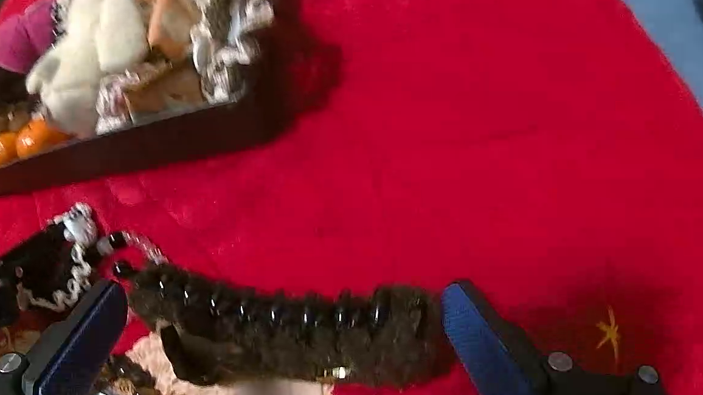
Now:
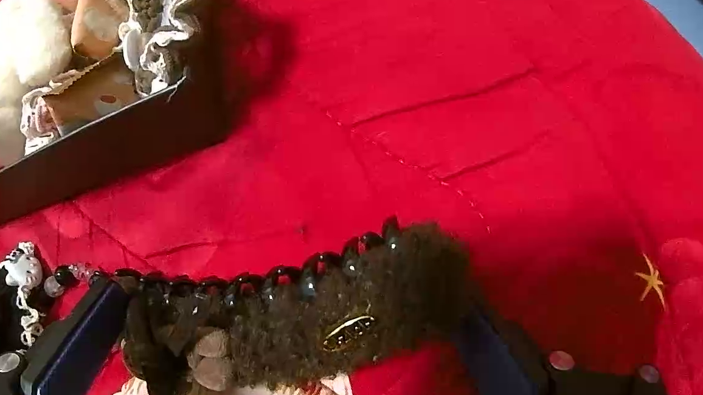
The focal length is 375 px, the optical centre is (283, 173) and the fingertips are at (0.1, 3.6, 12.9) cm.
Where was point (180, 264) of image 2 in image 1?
[219, 242]
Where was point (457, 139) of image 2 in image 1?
[468, 177]
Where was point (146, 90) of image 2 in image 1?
[210, 92]
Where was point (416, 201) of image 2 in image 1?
[420, 227]
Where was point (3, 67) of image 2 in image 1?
[86, 51]
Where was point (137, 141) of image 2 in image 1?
[197, 135]
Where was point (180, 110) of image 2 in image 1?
[236, 117]
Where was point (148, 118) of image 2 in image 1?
[209, 120]
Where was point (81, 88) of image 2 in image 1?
[154, 84]
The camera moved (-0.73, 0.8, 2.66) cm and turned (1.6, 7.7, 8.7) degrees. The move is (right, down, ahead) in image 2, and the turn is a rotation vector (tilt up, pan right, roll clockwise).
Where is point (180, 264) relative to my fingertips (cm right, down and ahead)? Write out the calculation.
In image 1: (219, 242)
Lens distortion: small
With the camera's turn undone = (219, 242) rotated by (-1.6, -7.7, -8.7) degrees = (178, 268)
Shift in y = 268 - 264 = 4 px, too small to triangulate
Depth: about 13.2 cm
Right of the camera: about -3.8 cm
Down from the camera: about 3.4 cm
From the fingertips = (right, down, depth) - fingertips = (-3.8, 3.4, 13.2) - (0.1, 3.6, 12.9) = (-3.9, -0.2, 0.3) cm
Would closing now pinch that exact spot? maybe
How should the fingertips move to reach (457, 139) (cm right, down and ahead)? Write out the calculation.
In image 1: (468, 177)
Lens distortion: large, but it has little effect on this depth
With the camera's turn undone = (468, 177) rotated by (-1.6, -7.7, -8.7) degrees = (408, 164)
Shift in x = 408 - 457 = -49 px
Pixels from centre = 408 - 283 = 125 px
Depth = (focal length * move right - pixels from centre * move ahead) / shift = (375 * (-0.73) - 125 * 2.66) / (-49) = (-273.75 - 332.5) / (-49) = -606.25 / (-49) = 12.4 cm
Right of the camera: about 6.3 cm
Down from the camera: about -1.2 cm
From the fingertips = (right, down, depth) - fingertips = (6.3, -1.2, 12.4) - (0.1, 3.6, 12.9) = (6.2, -4.8, -0.5) cm
Would closing now pinch that exact spot? no
